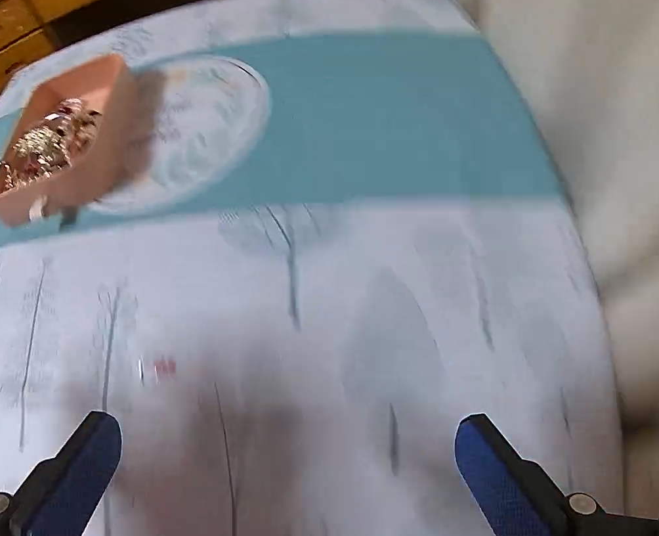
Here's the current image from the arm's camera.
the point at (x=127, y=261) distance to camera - 0.264 m
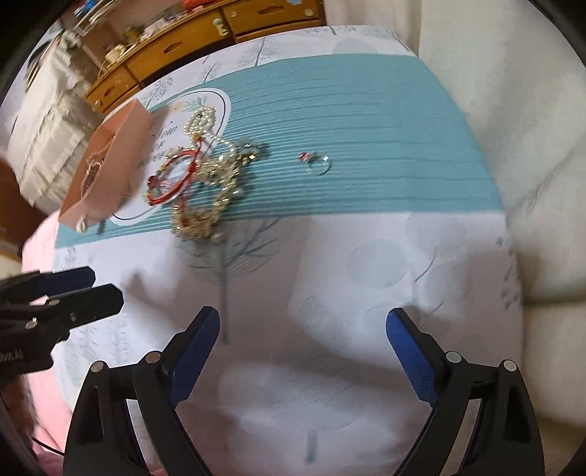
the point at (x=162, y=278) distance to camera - 0.140 m
